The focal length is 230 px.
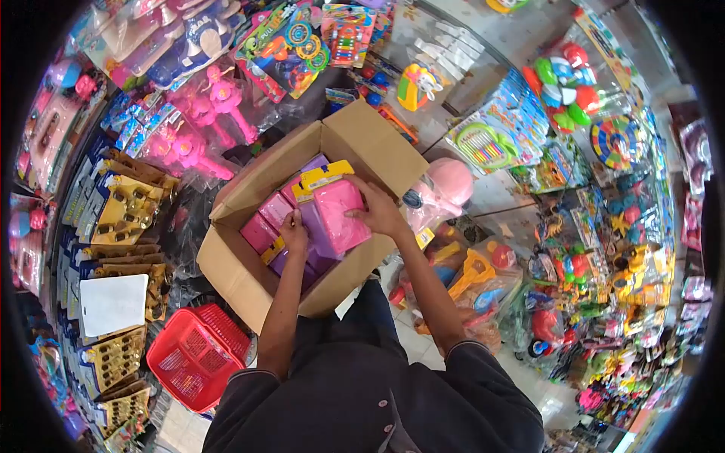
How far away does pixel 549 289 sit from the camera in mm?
1105

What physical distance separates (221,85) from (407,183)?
0.58 meters

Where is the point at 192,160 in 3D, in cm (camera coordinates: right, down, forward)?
(-42.2, -17.7, 42.9)

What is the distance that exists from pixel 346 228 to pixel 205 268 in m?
0.45

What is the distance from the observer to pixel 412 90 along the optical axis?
1.981 ft

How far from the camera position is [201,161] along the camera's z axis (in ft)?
1.59

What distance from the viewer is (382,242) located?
716mm

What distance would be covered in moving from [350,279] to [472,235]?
1.34 meters

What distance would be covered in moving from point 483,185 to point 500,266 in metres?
0.49

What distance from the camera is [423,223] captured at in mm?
935

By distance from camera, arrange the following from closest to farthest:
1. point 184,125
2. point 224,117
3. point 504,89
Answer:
point 184,125
point 504,89
point 224,117

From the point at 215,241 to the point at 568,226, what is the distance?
4.229ft

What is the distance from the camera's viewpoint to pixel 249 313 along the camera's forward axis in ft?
1.88

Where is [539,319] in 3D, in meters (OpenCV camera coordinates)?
(1.346, 0.669, 1.328)

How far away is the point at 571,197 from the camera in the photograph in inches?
26.24

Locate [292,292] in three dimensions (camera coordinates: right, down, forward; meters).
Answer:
(-0.162, 0.133, 0.488)

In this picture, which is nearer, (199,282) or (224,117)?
(224,117)

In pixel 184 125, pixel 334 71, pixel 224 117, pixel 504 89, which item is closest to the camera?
pixel 184 125

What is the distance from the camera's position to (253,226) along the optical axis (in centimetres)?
76.4

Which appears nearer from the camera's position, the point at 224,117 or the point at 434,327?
the point at 434,327

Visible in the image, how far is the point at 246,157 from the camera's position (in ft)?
4.17

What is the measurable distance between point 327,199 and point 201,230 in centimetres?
75.5

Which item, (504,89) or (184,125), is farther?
(504,89)
